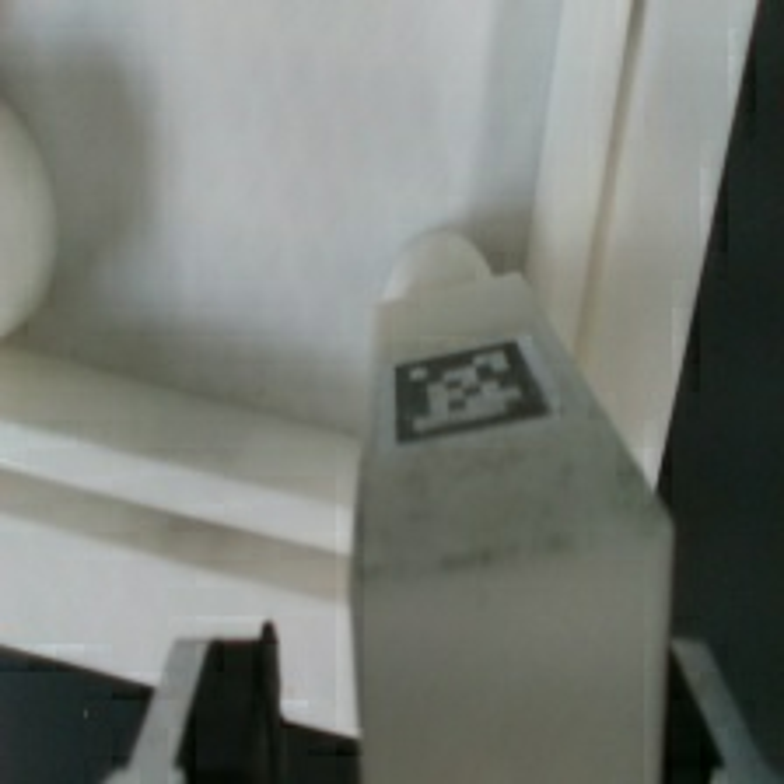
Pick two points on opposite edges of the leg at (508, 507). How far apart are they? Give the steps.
Actual span ≈ 3.2 cm
Edges: (358, 507), (659, 507)
Apparent span = 659 - 358 = 301 px
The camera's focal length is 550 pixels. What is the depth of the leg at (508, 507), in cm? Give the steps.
Distance = focal length * actual span / apparent span = 550 * 3.2 / 301 = 5.8 cm
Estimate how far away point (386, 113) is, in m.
0.137
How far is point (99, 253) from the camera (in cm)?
14.3
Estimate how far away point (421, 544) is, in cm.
5.9
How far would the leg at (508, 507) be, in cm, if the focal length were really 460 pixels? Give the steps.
Distance = focal length * actual span / apparent span = 460 * 3.2 / 301 = 4.9 cm
